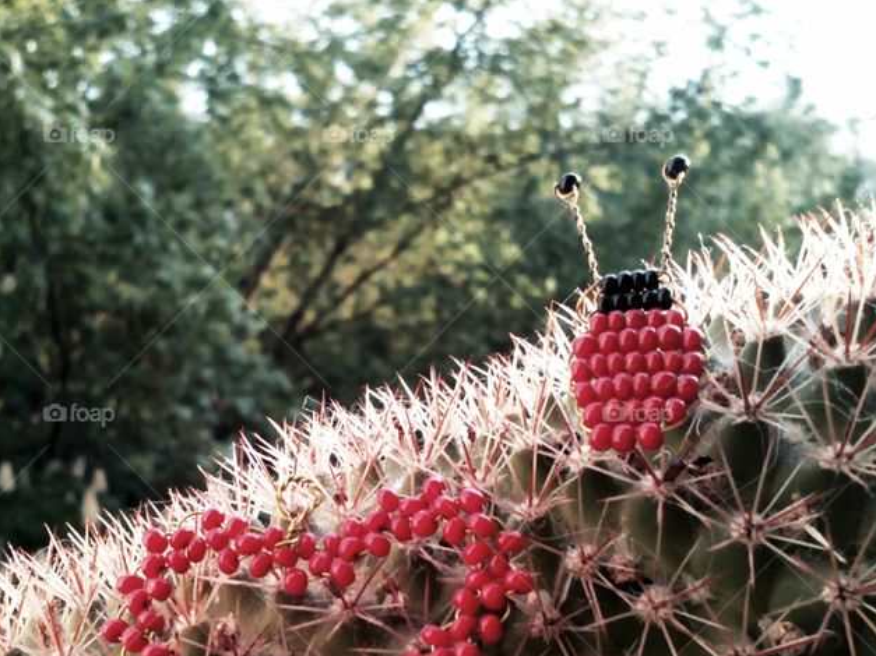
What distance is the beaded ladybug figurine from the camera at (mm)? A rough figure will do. 227
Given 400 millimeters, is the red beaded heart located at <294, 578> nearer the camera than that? Yes
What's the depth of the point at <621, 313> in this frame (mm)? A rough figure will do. 232
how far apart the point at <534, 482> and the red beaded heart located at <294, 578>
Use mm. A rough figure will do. 31
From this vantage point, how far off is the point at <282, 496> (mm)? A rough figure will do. 239
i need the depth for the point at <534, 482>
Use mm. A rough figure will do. 224
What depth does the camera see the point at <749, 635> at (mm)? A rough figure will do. 213
